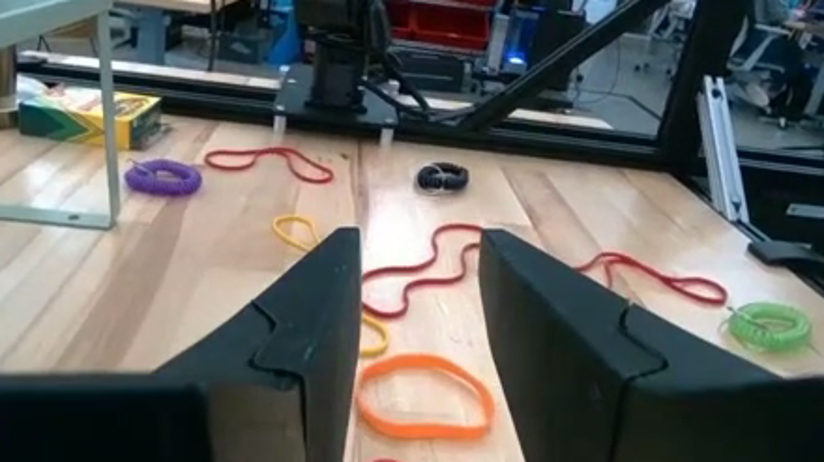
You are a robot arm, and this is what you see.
**Question:** how wide would u say the green coil at <768, 326> is
**Answer:** 45 millimeters

**Question:** Q: distance between the green coil at <768, 326> and the purple coil at <178, 184>?
**Answer:** 397 millimeters

**Question:** Please tell me the depth of the purple coil at <178, 184> as seen from the camera.
**Answer:** 445 millimeters

